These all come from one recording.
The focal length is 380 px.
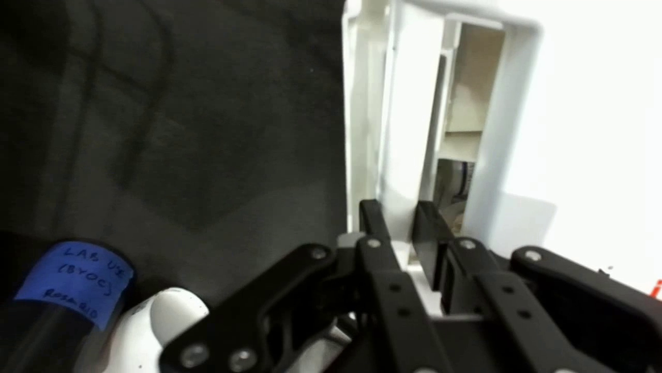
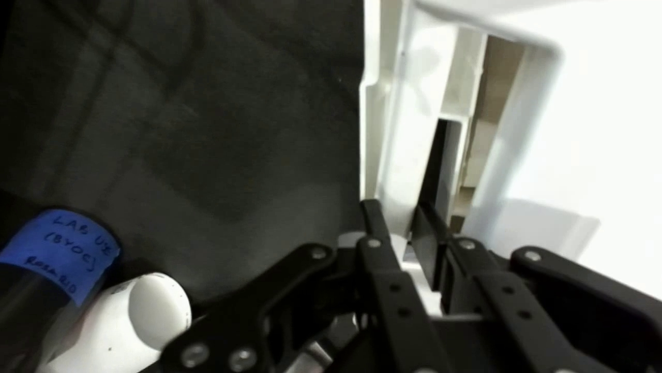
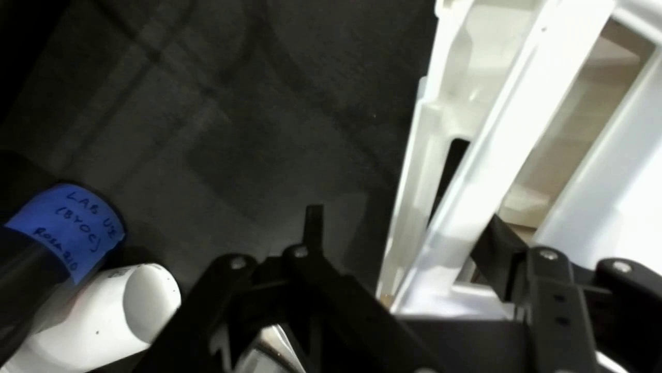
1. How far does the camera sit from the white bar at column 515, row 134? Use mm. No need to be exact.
123mm
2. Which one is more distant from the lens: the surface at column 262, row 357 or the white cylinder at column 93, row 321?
The surface at column 262, row 357
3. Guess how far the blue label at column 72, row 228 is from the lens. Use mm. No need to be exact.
228mm
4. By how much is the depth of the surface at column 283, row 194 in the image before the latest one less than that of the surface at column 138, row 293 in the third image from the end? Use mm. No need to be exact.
57mm
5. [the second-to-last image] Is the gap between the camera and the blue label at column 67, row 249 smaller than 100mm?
No
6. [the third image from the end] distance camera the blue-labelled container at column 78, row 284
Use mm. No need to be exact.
232mm
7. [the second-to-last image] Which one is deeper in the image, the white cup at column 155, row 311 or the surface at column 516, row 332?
The white cup at column 155, row 311
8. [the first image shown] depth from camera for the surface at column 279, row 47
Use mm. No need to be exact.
188mm
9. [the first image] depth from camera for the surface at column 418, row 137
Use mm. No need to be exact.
148mm
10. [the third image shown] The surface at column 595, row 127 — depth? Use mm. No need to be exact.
172mm
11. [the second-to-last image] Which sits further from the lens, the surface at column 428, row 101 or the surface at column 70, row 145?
The surface at column 70, row 145
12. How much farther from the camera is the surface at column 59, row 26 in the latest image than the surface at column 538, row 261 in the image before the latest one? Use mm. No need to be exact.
86mm
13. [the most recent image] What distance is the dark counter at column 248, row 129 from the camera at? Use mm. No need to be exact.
213mm
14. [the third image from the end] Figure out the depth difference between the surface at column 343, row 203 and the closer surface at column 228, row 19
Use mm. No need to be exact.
66mm
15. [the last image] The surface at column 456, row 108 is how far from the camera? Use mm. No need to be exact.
179mm
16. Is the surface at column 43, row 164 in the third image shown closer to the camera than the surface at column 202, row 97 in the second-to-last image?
No
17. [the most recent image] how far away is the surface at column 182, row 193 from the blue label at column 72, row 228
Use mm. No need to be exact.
65mm
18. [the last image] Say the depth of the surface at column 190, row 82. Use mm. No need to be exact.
204mm
